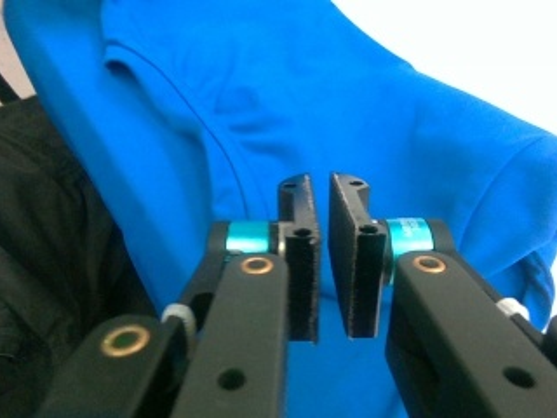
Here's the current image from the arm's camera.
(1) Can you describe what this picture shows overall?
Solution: A black two-fingered gripper with shiny teal bands points toward a large piece of bright blue fabric, possibly a garment. Dark, wrinkled fabric is at the left, and the upper right is a bright white area.
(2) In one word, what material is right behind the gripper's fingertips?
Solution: Fabric
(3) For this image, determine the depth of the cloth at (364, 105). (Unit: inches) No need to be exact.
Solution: 8
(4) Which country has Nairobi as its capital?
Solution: Kenya
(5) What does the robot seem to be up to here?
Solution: Probably handling a garment
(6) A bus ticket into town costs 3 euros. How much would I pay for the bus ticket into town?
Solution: 3 euros
